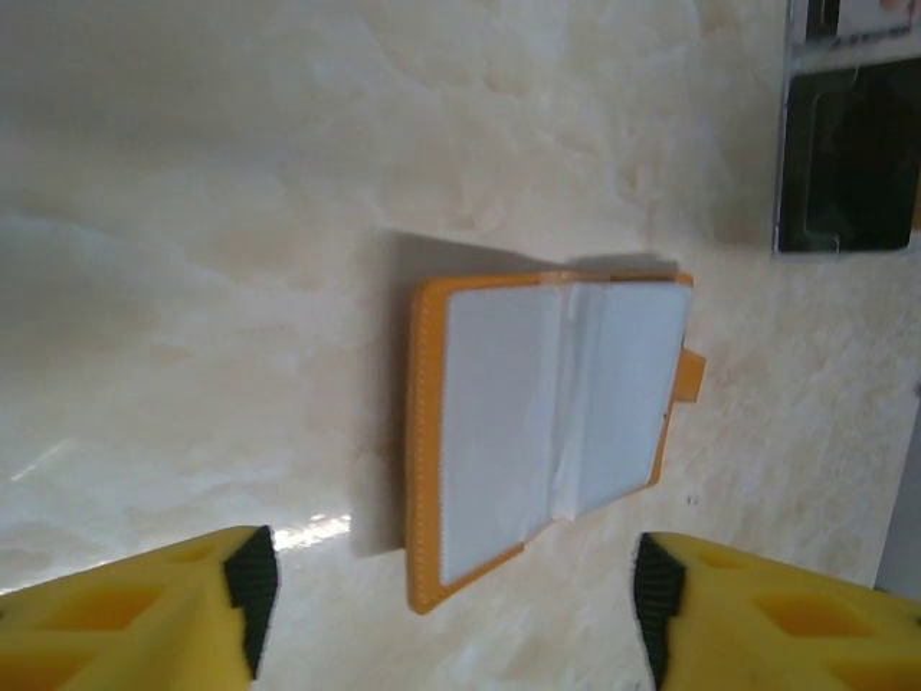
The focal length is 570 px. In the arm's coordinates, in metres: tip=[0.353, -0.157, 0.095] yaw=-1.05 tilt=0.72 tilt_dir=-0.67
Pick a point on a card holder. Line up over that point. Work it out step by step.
Card holder: pixel (549, 377)
Where the gripper would land: (269, 426)
Offset right in the picture ≈ 0.096 m
Offset up in the picture ≈ 0.001 m
Picture right, in the arm's axes = (cos(yaw), sin(yaw)) = (cos(-1.05), sin(-1.05)) = (0.498, -0.867)
Picture up, in the arm's axes = (-sin(yaw), cos(yaw)) = (0.867, 0.498)
Move = offset right * picture right + offset up * picture up = 0.096 * (0.498, -0.867) + 0.001 * (0.867, 0.498) = (0.049, -0.083) m
New position = tip + move = (0.353, -0.157) + (0.049, -0.083) = (0.402, -0.240) m
Distance to move = sqrt(0.049^2 + (-0.083)^2) = 0.096 m
Lined up before moving (within 0.02 m)? 0.096 >= 0.02, so no
